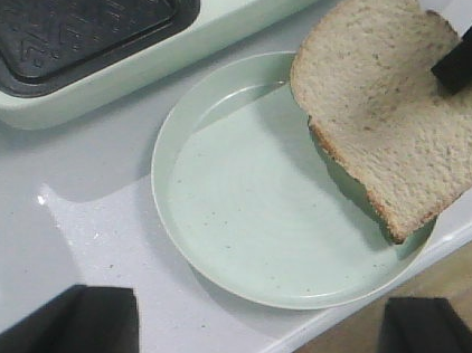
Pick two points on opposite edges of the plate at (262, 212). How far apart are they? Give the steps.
Actual span ~ 17.3 cm
Opposite edges: (187, 92), (357, 298)
Span in the image = sqrt((357 - 187)**2 + (298 - 92)**2) = 267 px
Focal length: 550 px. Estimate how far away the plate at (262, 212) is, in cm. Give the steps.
Depth = focal length * actual span / span in the image = 550 * 17.3 / 267 = 35.6 cm
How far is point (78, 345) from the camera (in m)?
0.092
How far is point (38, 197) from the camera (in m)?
0.354
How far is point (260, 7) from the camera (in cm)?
36.4
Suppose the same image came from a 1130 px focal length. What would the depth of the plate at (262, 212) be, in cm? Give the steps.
Depth = focal length * actual span / span in the image = 1130 * 17.3 / 267 = 73.2 cm
